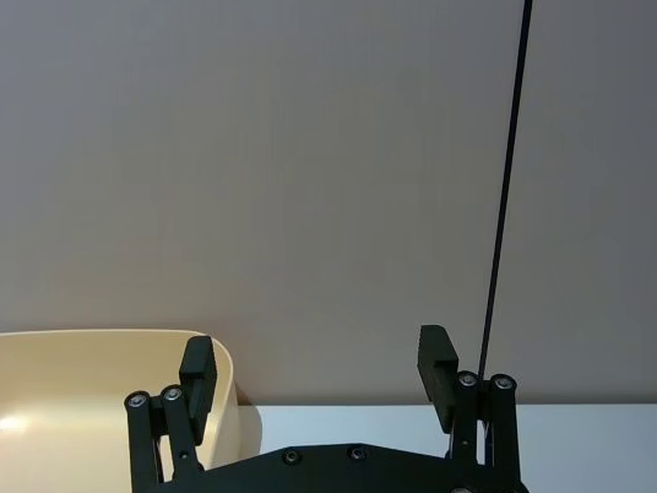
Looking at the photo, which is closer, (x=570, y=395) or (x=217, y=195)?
(x=217, y=195)

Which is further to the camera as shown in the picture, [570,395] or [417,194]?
[570,395]

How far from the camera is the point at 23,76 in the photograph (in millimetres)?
291

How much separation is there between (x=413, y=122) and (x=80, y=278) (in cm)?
27.5

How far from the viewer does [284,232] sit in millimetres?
341

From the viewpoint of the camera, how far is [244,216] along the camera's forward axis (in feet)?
1.103

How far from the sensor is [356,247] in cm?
34.6

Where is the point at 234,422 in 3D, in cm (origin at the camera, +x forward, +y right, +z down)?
(34.8, -6.8, 12.8)

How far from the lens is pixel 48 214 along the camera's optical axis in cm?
33.9

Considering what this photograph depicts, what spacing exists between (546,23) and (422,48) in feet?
0.228

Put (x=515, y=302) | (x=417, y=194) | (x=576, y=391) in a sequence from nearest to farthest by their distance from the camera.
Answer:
1. (x=417, y=194)
2. (x=515, y=302)
3. (x=576, y=391)

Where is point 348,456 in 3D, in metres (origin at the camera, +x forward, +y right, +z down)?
(0.114, 0.005, 0.050)

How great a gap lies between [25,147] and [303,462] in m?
0.307

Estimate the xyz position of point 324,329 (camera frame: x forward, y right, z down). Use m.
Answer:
(0.384, -0.004, 0.066)

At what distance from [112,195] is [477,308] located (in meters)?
0.280

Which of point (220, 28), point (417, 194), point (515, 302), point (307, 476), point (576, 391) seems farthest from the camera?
point (576, 391)

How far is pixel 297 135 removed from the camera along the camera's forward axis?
1.009 ft

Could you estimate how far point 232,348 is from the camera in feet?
1.295

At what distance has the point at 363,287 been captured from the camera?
36.3cm

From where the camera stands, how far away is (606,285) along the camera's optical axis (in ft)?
1.172

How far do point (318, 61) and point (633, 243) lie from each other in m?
0.248

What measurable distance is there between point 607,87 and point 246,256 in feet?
0.838
